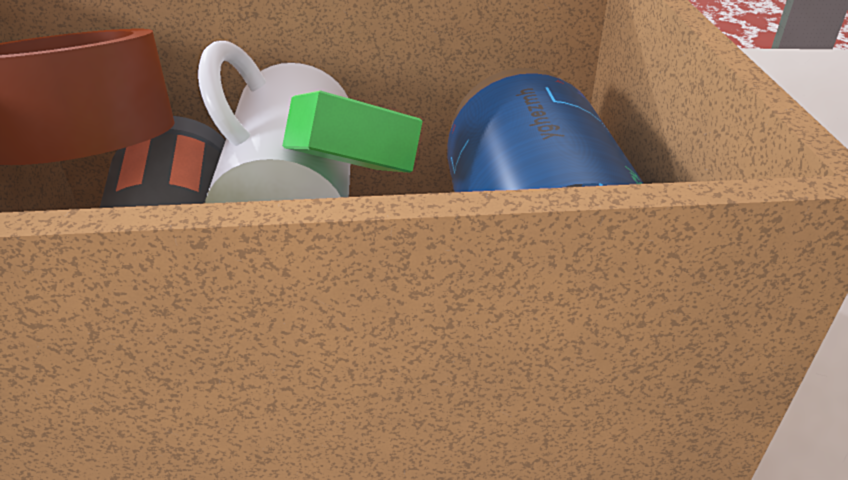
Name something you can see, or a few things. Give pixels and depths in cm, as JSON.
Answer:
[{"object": "block", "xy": [351, 132], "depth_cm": 29.1}]

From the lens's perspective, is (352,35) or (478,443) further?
(352,35)

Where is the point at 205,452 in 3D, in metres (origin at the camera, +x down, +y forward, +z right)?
(0.079, 0.249, -0.081)

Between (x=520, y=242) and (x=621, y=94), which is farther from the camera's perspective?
(x=621, y=94)

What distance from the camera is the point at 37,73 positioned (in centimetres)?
29.4

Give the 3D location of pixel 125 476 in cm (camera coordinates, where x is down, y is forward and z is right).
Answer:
(9.0, 25.5, -11.4)

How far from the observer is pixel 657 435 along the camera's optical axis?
0.26 meters

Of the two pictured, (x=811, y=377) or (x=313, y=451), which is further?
(x=811, y=377)

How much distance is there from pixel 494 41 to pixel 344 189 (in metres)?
0.15

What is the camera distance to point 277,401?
23.3cm

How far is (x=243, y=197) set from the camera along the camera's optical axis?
0.32m

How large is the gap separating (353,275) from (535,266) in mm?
55

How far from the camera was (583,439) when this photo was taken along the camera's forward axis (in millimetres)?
258

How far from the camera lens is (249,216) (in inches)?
7.45

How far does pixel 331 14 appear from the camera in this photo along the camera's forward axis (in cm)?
39.9

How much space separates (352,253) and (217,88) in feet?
0.54

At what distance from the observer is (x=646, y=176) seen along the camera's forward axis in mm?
354

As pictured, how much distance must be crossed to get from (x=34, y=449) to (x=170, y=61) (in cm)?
25.1
